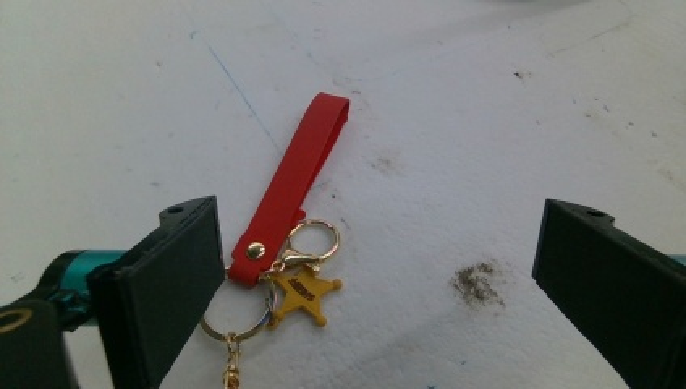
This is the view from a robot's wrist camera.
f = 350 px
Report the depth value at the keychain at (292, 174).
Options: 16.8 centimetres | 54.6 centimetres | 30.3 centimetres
16.8 centimetres

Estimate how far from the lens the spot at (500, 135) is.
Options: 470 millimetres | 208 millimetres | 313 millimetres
208 millimetres

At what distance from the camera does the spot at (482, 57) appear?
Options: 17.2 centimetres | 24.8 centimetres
24.8 centimetres

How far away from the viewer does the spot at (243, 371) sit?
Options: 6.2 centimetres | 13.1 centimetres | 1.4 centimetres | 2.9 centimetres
13.1 centimetres

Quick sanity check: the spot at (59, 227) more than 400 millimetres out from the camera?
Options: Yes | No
No

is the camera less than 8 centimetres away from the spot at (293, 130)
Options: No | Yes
No

